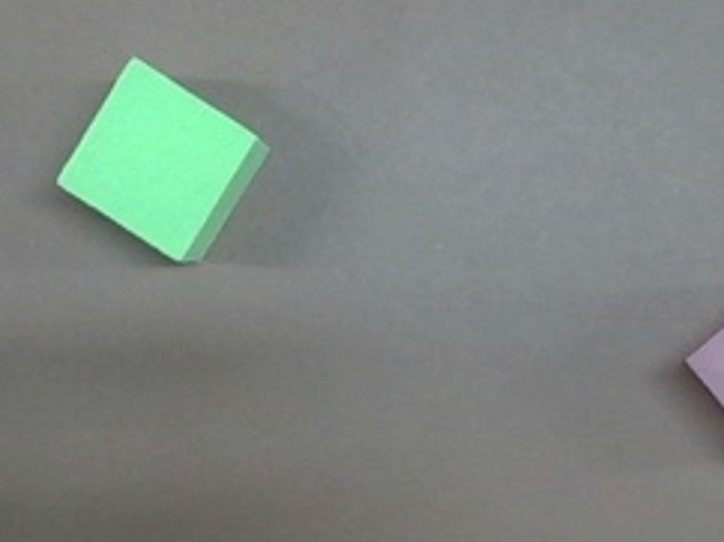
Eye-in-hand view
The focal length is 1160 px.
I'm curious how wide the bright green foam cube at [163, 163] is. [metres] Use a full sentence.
For the bright green foam cube at [163, 163], the width is 0.064m.
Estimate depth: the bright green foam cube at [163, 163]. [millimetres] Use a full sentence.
The bright green foam cube at [163, 163] lies at roughly 465mm from the camera.
